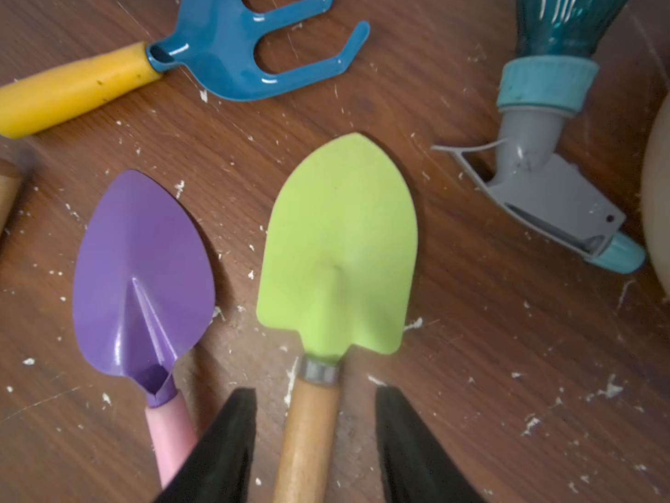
> To crop the lime-green trowel at [337, 247] out of this picture while leaving the purple trowel at [141, 275] in, which edge, left or right, should the crop come from?
right
> Would moving the gripper rightward in the image take it from the lime-green trowel at [337, 247] toward the purple trowel at [141, 275]?
no
